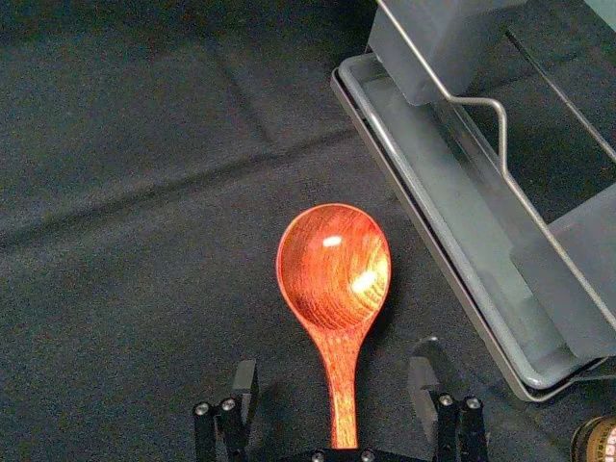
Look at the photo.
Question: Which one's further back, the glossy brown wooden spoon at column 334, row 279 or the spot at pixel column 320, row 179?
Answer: spot at pixel column 320, row 179

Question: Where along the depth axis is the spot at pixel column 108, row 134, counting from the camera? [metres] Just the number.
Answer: 0.24

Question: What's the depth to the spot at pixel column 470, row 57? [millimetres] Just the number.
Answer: 198

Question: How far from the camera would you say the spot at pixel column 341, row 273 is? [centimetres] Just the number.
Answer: 21

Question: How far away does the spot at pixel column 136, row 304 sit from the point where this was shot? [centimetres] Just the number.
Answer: 21

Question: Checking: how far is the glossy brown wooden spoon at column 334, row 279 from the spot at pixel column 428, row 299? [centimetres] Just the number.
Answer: 6

